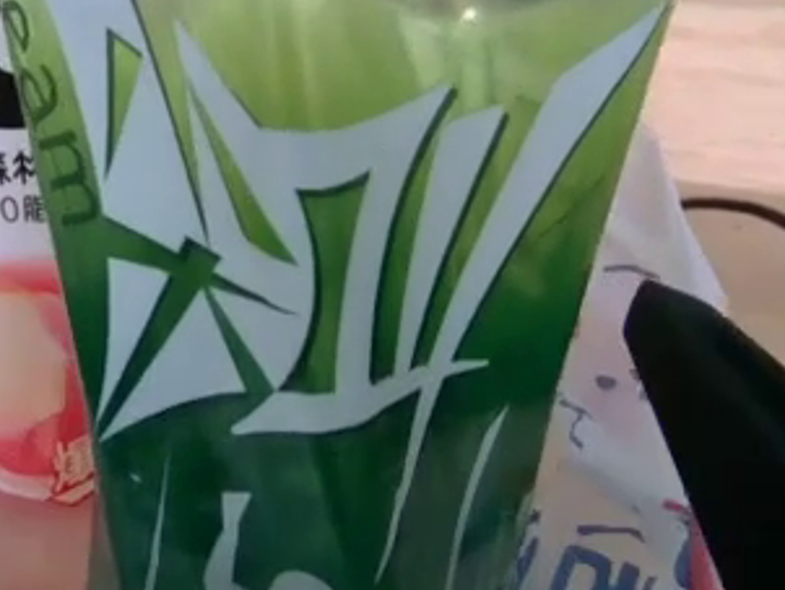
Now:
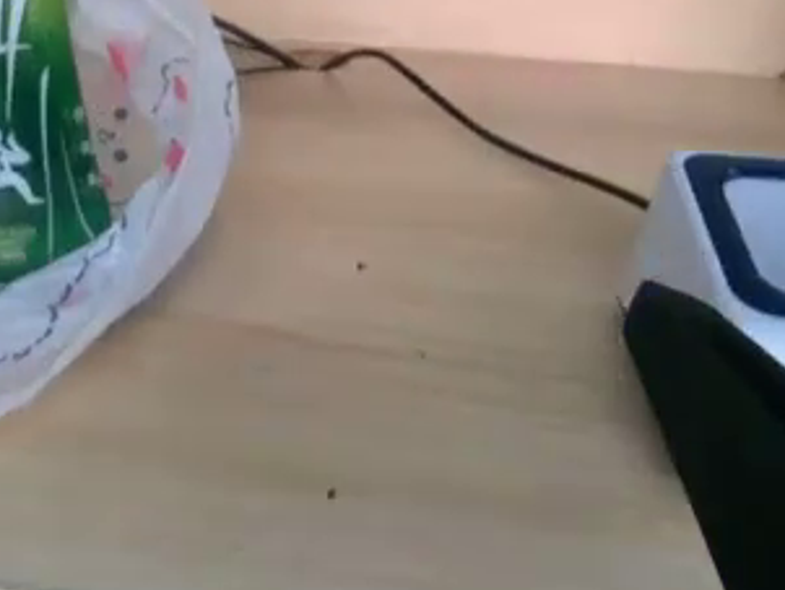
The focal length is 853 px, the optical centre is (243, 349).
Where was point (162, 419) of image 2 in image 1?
out of view
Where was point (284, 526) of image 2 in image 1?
out of view
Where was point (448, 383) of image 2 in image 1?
out of view
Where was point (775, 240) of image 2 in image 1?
out of view
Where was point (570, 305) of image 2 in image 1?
out of view
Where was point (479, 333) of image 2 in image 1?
out of view
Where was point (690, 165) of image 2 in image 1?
out of view
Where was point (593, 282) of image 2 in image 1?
out of view
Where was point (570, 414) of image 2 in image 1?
out of view
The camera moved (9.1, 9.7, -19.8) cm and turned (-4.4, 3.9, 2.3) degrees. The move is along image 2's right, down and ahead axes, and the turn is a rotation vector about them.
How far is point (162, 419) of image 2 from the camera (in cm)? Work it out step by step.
Same point in image 1: out of view, so can't triangulate
Depth by eye ≈ 29.5 cm
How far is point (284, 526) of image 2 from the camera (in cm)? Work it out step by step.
Same point in image 1: out of view, so can't triangulate
Depth by eye ≈ 26.1 cm
